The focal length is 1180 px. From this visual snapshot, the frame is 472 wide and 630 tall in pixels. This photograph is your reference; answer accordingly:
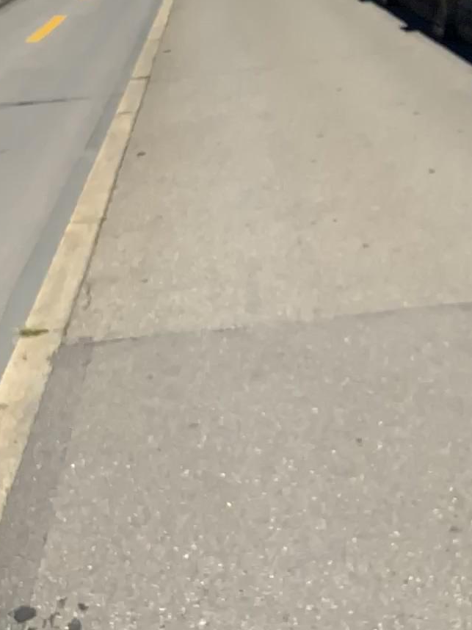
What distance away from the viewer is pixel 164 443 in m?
3.04

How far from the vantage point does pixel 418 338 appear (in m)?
3.58

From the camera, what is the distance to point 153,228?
4730mm

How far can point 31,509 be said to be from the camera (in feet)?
9.15

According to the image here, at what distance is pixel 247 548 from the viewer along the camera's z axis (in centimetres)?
254

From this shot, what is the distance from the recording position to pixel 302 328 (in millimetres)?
3749

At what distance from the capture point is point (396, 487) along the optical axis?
271cm

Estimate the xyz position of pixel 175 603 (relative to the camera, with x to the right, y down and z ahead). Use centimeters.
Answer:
(-12, 57, 238)

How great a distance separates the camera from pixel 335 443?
2.95 meters

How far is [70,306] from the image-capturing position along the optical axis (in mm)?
4080
